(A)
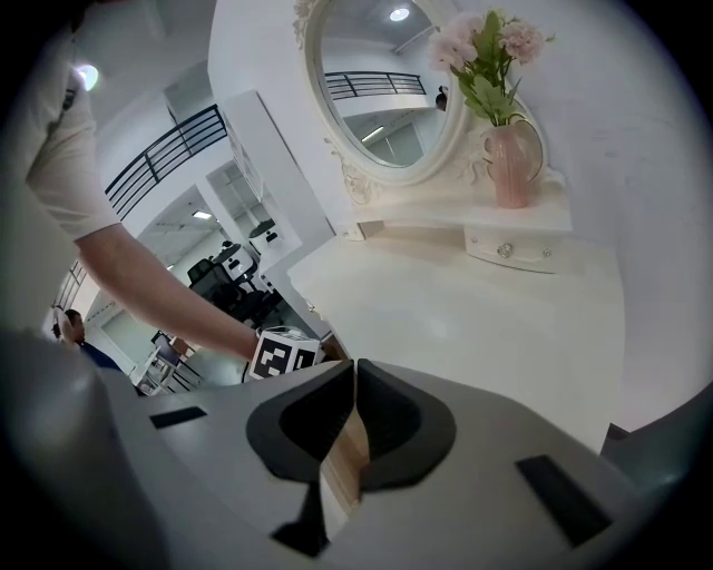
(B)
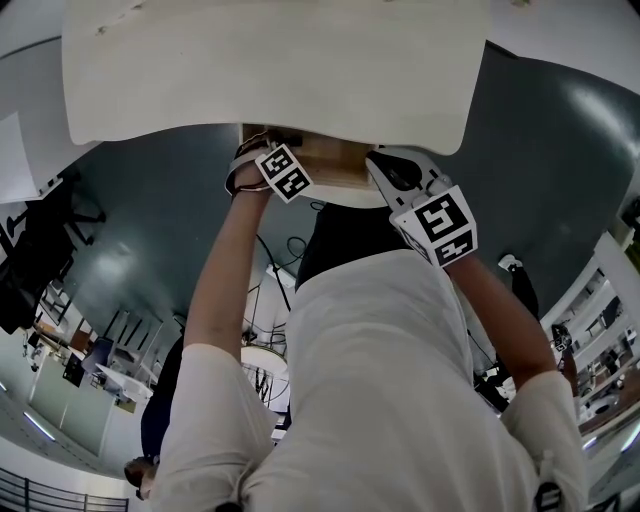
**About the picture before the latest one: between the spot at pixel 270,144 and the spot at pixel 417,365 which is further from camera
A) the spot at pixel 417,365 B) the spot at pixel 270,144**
B

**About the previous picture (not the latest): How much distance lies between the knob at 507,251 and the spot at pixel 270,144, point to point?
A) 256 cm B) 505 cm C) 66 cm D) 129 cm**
D

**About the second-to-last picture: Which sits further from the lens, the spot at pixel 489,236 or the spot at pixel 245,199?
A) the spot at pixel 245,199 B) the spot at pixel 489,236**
A

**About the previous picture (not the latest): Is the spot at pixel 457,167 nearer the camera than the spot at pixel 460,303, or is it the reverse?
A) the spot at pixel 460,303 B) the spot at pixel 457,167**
A

